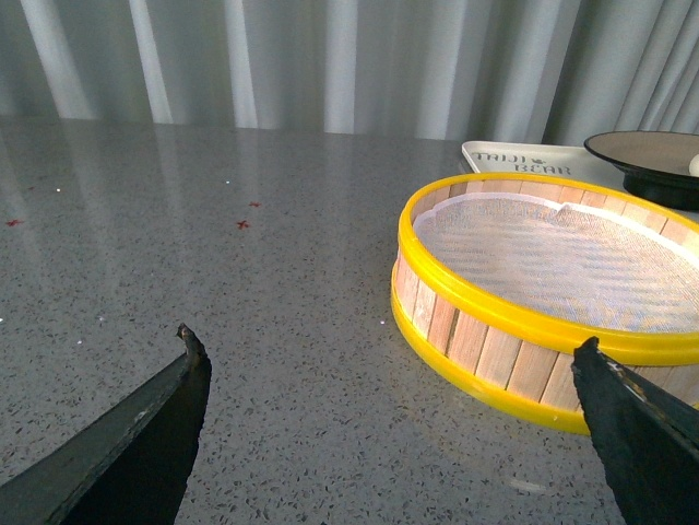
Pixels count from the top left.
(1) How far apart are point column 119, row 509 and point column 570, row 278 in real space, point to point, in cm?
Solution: 31.7 centimeters.
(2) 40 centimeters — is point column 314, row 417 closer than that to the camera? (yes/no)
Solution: Yes.
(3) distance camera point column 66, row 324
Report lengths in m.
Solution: 0.290 meters.
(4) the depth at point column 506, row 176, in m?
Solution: 0.383 meters.
